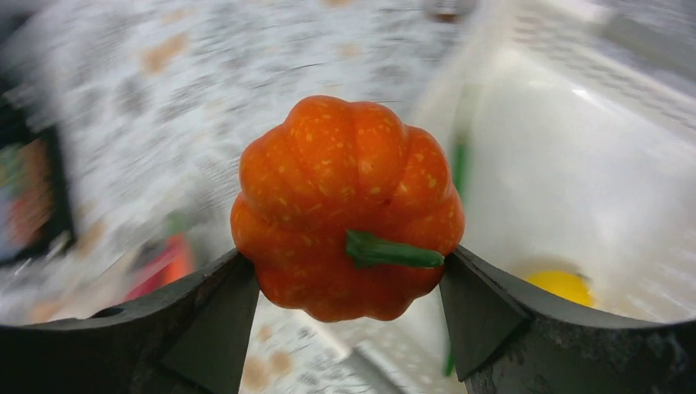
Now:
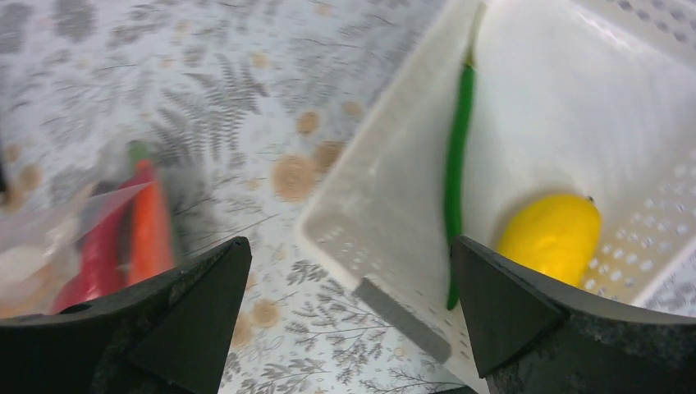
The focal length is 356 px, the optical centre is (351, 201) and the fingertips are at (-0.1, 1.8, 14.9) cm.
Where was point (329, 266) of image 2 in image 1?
[323, 336]
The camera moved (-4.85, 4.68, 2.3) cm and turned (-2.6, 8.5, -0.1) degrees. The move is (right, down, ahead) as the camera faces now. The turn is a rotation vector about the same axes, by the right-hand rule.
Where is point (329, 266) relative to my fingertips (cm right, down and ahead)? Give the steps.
Same point in image 1: (323, 336)
Lens distortion: small
With the camera's turn undone = (323, 336) rotated by (2.6, -8.5, 0.1) degrees = (269, 321)
Disparity in x = 269 - 329 = -60 px
Pixels from centre = 269 - 351 = -82 px
Depth = (focal length * move right - pixels from centre * move ahead) / disparity = (356 * (-4.85) - (-82) * 2.3) / (-60) = (-1726.6 - (-188.6)) / (-60) = -1538 / (-60) = 25.6 cm
Right of the camera = (x - centre x) * depth / focal length = (329 - 351) * 25.6 / 356 = -1.6 cm
Down from the camera = (y - centre y) * depth / focal length = (266 - 201) * 25.6 / 356 = 4.7 cm
From the fingertips = (right, down, depth) - fingertips = (-1.6, 4.7, 25.6) - (-0.1, 1.8, 14.9) = (-1.5, 2.9, 10.7) cm
Would the fingertips close on that exact spot? no
